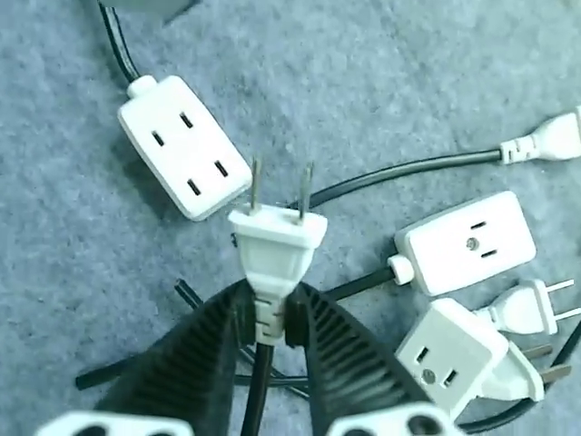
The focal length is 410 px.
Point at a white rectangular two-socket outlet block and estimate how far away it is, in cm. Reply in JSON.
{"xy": [182, 145], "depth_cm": 15.3}
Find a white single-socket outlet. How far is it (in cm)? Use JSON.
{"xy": [463, 241], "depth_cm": 16.4}
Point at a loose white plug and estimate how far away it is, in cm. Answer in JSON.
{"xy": [526, 309], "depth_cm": 17.6}
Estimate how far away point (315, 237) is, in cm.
11.1
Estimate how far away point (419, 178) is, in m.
0.185
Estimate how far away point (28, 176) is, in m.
0.162
